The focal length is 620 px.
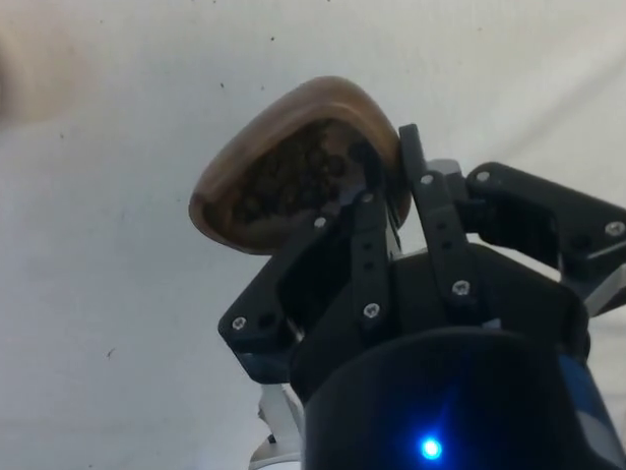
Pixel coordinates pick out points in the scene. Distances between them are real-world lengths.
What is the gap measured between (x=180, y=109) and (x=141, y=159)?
0.178ft

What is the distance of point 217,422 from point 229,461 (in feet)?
0.275

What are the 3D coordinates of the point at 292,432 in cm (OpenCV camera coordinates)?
(-2.5, 23.8, 74.0)

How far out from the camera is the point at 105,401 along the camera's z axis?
2.204ft

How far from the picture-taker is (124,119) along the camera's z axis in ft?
1.518

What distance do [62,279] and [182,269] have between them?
0.345ft

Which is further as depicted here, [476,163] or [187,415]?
[187,415]

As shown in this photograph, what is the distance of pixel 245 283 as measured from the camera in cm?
58.0

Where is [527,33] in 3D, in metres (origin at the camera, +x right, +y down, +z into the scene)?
(0.154, -0.144, 0.448)

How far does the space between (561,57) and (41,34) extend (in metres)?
0.367

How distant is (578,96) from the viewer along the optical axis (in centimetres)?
48.5

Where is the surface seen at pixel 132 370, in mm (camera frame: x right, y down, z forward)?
(-188, 141, 644)

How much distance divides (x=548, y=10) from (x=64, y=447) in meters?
0.667

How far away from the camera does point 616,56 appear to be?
46.6 cm

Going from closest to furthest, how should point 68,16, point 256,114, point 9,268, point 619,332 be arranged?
point 68,16 → point 256,114 → point 9,268 → point 619,332

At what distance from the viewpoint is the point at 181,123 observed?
0.469 metres

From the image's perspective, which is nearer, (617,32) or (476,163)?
(617,32)

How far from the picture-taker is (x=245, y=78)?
0.451 meters

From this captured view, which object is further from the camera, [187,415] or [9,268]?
[187,415]

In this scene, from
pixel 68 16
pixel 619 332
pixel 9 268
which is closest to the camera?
pixel 68 16

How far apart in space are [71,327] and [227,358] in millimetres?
155

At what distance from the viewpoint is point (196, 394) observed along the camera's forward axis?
67.8 cm

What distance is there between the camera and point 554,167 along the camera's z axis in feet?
1.729
